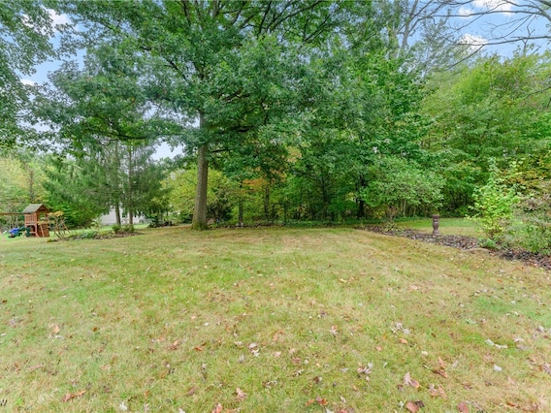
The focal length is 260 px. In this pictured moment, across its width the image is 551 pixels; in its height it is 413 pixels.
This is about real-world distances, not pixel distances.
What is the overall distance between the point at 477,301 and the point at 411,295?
846mm

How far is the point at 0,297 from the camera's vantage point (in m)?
3.62

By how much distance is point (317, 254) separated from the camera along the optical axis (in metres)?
5.84

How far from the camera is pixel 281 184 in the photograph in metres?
11.3

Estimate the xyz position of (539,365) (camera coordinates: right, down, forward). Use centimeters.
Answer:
(247, 149, 254)

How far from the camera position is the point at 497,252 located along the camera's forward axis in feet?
19.8

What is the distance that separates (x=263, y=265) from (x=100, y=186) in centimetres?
1043

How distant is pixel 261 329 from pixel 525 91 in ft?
37.9

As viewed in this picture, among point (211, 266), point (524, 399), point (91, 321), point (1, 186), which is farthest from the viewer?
point (1, 186)

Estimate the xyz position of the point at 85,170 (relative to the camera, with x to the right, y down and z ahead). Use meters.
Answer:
(-8.85, -1.69, 11.52)

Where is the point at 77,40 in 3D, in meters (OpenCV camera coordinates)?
(-6.28, -5.26, 7.81)

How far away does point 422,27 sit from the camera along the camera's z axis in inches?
295

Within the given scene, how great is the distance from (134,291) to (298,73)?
6.74 meters

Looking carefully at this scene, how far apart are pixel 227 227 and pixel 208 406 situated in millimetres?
10206

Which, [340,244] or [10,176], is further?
[10,176]

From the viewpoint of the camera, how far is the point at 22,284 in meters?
4.08

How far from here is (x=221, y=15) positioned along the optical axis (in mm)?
9546

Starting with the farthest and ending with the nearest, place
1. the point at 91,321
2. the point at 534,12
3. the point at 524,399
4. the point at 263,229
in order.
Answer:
the point at 263,229 > the point at 534,12 > the point at 91,321 > the point at 524,399

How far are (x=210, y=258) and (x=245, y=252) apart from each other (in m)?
0.90

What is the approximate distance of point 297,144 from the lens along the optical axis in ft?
25.1

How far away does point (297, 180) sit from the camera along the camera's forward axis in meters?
12.3

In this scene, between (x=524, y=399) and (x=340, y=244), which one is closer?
(x=524, y=399)

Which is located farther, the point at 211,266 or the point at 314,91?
the point at 314,91
